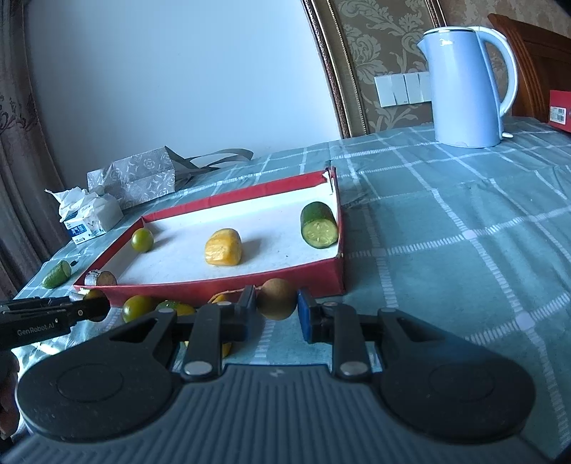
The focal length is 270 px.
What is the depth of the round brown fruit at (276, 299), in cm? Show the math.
True size ~ 2.1 cm
Edges: (276, 278), (276, 320)
Apparent size = 320 - 278 = 42 px
Depth = focal length * true size / apparent size = 270 * 2.1 / 42 = 13.5 cm
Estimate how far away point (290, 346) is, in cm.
16.2
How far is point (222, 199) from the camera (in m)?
0.38
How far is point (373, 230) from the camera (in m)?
0.26
